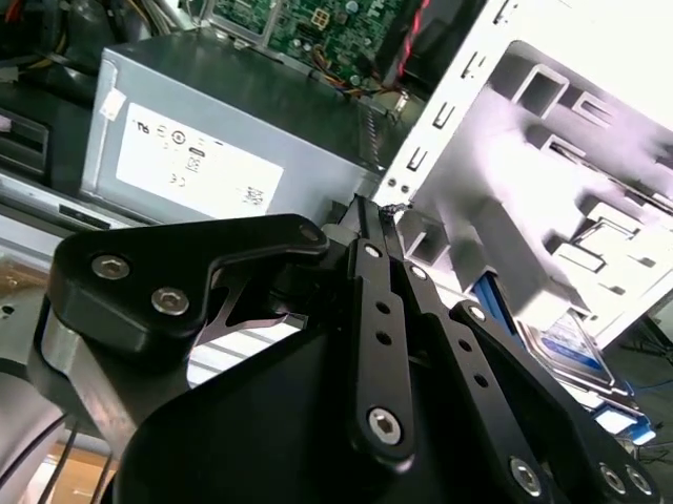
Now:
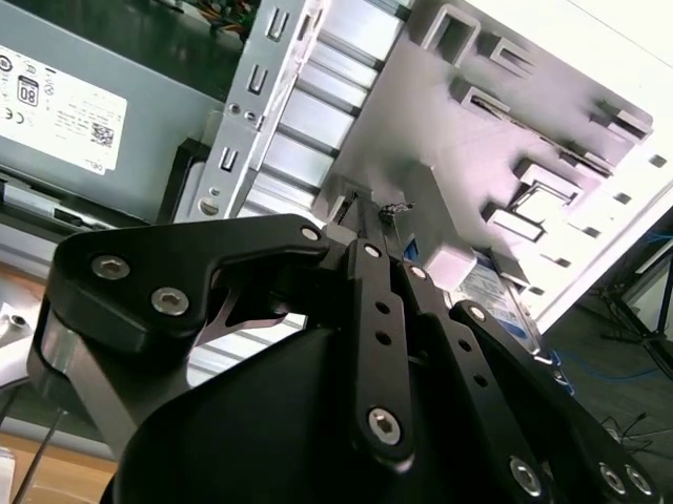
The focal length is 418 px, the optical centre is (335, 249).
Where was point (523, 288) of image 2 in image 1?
[585, 316]
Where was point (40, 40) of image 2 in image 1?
[215, 118]
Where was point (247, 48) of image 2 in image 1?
[413, 132]
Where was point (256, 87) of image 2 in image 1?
[414, 165]
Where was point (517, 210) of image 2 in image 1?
[581, 243]
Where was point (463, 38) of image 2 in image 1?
[550, 93]
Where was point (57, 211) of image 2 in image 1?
hidden
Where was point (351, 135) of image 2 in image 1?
[429, 175]
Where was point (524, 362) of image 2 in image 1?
on the gripper
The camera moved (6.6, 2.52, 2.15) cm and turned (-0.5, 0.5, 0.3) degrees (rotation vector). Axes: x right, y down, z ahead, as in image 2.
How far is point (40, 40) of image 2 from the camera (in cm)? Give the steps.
In image 1: (215, 118)
Lens distortion: small
Corrected for the turn = (215, 118) rotated by (0.5, -0.5, -0.3) degrees = (210, 114)
Parallax in x = 210 - 40 = 170 px
Pixels from centre = 210 - 335 = -125 px
Depth = (focal length * move right - pixels from centre * move ahead) / parallax = (418 * 6.6 - (-125) * 2.15) / 170 = (2758.8 - (-268.75)) / 170 = 3027.55 / 170 = 17.8 cm
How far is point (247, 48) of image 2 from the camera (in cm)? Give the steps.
In image 1: (413, 132)
Lens distortion: small
Corrected for the turn = (413, 132) rotated by (0.5, -0.5, -0.3) degrees = (409, 128)
Parallax in x = 409 - 247 = 162 px
Pixels from centre = 409 - 335 = 74 px
Depth = (focal length * move right - pixels from centre * move ahead) / parallax = (418 * 6.6 - 74 * 2.15) / 162 = (2758.8 - 159.1) / 162 = 2599.7 / 162 = 16.0 cm
